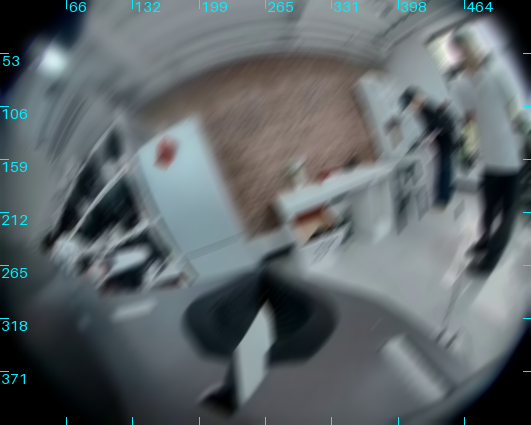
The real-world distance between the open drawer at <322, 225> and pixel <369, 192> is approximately 60.8 cm.
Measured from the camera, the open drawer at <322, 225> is 97.0 cm away.
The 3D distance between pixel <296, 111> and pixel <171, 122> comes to 151.5 cm.
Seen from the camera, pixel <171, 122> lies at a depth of 112.4 cm.
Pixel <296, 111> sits 125.9 cm from the camera.
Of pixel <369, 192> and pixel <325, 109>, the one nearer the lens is pixel <369, 192>.
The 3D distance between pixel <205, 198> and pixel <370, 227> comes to 159.2 cm.
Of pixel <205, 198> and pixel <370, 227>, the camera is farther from pixel <370, 227>.
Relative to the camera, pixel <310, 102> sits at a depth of 124.2 cm.
